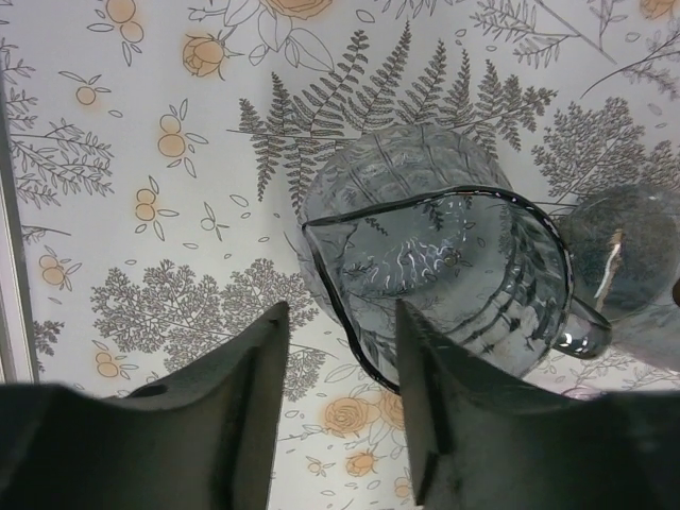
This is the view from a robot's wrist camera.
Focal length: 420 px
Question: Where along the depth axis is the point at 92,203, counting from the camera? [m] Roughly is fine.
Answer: 0.21 meters

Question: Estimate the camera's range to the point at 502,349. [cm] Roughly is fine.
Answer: 15 centimeters

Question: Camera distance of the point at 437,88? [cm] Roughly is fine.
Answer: 20 centimeters

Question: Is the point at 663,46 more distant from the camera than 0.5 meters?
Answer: no

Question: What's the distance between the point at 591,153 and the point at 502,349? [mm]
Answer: 133 millimeters

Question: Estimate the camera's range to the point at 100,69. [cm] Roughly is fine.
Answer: 19 centimeters

